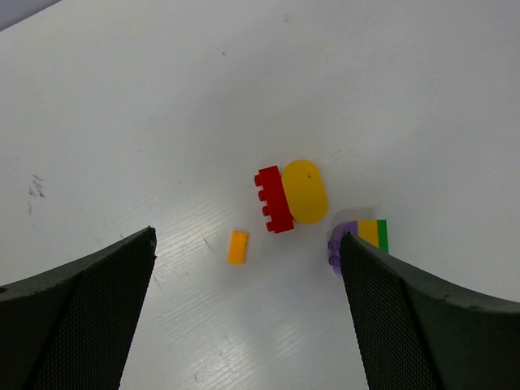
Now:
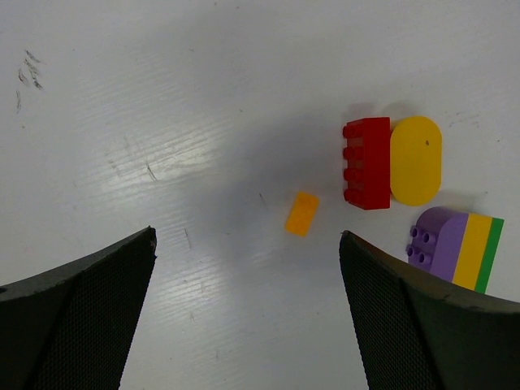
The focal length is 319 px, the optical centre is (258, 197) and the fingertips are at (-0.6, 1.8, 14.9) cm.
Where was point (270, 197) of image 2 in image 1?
[213, 241]
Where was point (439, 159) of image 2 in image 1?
[322, 186]
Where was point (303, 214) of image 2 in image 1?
[239, 247]
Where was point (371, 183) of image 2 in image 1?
[275, 213]
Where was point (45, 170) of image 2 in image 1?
[50, 251]
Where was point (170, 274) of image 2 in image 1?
[147, 312]
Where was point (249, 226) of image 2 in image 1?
[200, 264]
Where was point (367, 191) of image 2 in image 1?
[274, 219]
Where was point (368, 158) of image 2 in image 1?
[268, 196]
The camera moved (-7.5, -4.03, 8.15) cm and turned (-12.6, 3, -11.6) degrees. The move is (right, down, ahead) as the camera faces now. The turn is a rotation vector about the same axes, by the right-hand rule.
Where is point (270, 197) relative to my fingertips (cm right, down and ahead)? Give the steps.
In image 1: (213, 241)
Lens distortion: small
With the camera's turn undone = (213, 241) rotated by (12.6, -3, 11.6) degrees = (195, 159)
Parallax in x = 195 - 270 = -75 px
Pixels from centre = 195 - 258 = -63 px
Depth = (focal length · move right - pixels from centre · move ahead) / parallax = (319 · (-7.5) - (-63) · 8.15) / (-75) = (-2392.5 - (-513.45)) / (-75) = -1879.05 / (-75) = 25.1 cm
Right of the camera = (x - centre x) · depth / focal length = (270 - 258) · 25.1 / 319 = 0.9 cm
Down from the camera = (y - centre y) · depth / focal length = (197 - 197) · 25.1 / 319 = 0.0 cm
From the fingertips = (right, down, depth) - fingertips = (0.9, 0.0, 25.1) - (-0.6, 1.8, 14.9) = (1.5, -1.8, 10.2) cm
If I closed now, would that point be between the fingertips? no
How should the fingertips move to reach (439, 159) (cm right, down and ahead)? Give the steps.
In image 1: (322, 186)
Lens distortion: small
With the camera's turn undone = (322, 186) rotated by (12.6, -3, 11.6) degrees = (314, 127)
Parallax in x = 314 - 439 = -125 px
Pixels from centre = 314 - 258 = 56 px
Depth = (focal length · move right - pixels from centre · move ahead) / parallax = (319 · (-7.5) - 56 · 8.15) / (-125) = (-2392.5 - 456.4) / (-125) = -2848.9 / (-125) = 22.8 cm
Right of the camera ≈ 13.1 cm
Down from the camera ≈ -2.7 cm
From the fingertips = (right, down, depth) - fingertips = (13.1, -2.7, 22.8) - (-0.6, 1.8, 14.9) = (13.7, -4.5, 7.9) cm
If I closed now, would that point be between the fingertips? no
